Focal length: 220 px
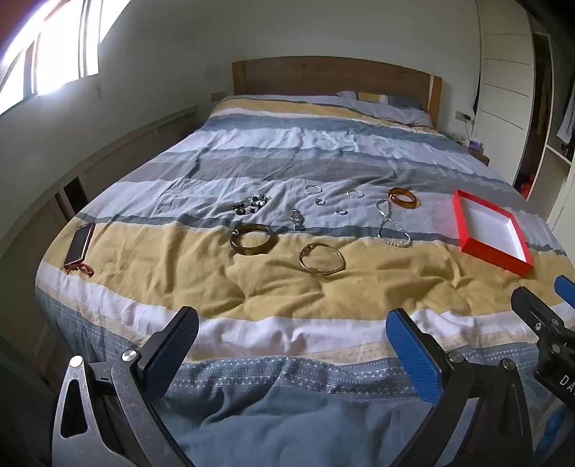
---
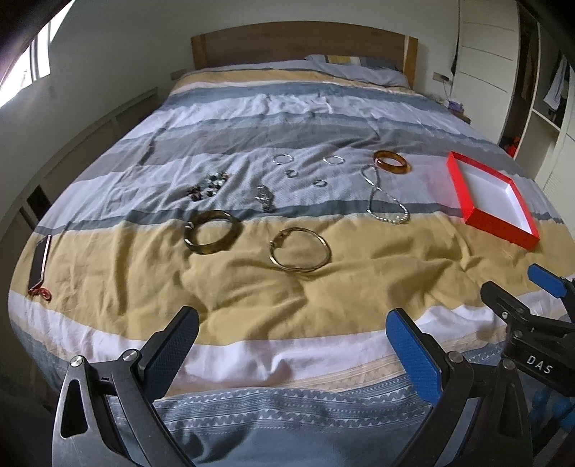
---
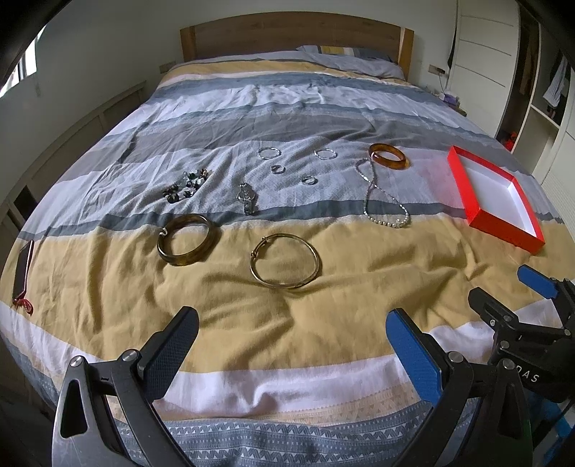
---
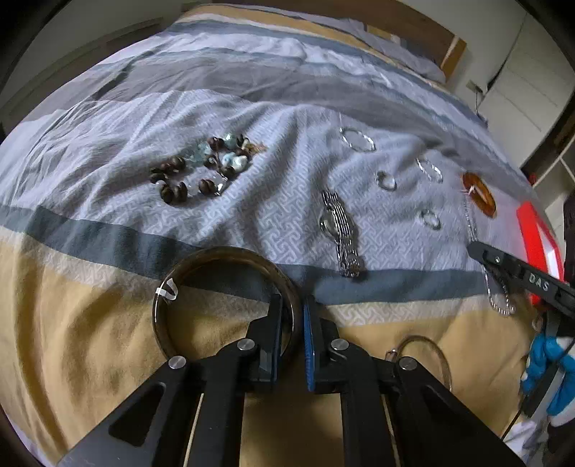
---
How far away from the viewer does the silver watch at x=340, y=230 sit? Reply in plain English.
The depth is 13.8 centimetres.

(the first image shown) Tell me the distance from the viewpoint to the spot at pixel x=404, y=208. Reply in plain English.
44.6 centimetres from the camera.

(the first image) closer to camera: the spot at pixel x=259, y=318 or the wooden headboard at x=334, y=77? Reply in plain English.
It's the spot at pixel x=259, y=318.

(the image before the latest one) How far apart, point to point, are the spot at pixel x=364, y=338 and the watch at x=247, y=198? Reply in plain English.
My estimate is 21.8 centimetres.

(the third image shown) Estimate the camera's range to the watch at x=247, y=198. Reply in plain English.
28.3 centimetres, roughly.

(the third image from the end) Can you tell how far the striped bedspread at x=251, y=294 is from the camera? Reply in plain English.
The depth is 22.2 centimetres.

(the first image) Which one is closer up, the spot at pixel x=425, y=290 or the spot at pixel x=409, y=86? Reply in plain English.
The spot at pixel x=425, y=290, I think.

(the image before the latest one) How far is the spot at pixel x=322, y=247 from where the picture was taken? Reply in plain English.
Around 23.4 centimetres.

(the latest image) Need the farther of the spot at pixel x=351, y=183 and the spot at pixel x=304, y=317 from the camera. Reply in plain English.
The spot at pixel x=351, y=183 sits farther back.

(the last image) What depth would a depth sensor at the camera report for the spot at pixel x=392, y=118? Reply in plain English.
Maybe 25.5 centimetres.

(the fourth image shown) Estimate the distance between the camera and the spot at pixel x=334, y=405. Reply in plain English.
Estimated at 8.3 centimetres.

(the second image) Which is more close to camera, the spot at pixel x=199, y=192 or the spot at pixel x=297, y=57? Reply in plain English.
The spot at pixel x=199, y=192 is the nearer one.

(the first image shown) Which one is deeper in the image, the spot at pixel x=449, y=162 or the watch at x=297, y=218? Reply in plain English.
The spot at pixel x=449, y=162 is farther.

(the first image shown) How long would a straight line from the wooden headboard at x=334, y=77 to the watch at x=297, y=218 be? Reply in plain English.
Around 170.4 centimetres, point to point.

